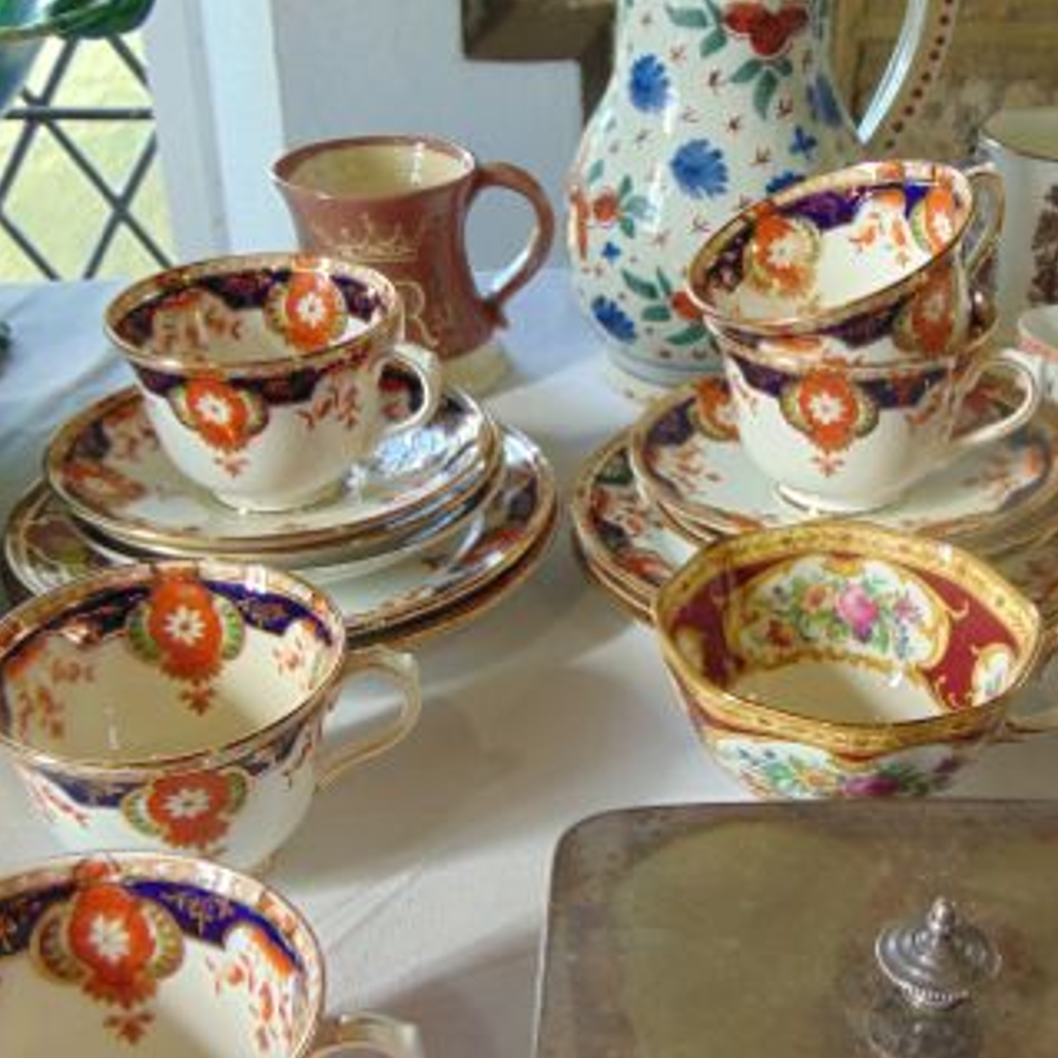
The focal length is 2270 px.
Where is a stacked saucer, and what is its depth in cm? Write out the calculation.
Position in the image: (343, 542)
Opposite edges: (18, 509), (555, 515)
Span in the image = √((555 - 18)² + (515 - 509)²) = 537 px
Actual span ≈ 16.0 cm
Distance = focal length · actual span / span in the image = 2270 · 16.0 / 537 = 67.6 cm
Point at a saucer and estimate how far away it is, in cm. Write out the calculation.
Position in the image: (349, 585)
Opposite edges: (4, 558), (542, 552)
Span in the image = √((542 - 4)² + (558 - 552)²) = 538 px
Actual span ≈ 16.0 cm
Distance = focal length · actual span / span in the image = 2270 · 16.0 / 538 = 67.5 cm
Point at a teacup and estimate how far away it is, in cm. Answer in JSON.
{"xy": [177, 704], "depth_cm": 62.9}
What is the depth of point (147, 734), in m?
0.627
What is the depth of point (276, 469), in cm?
65.8
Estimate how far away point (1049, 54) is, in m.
1.153
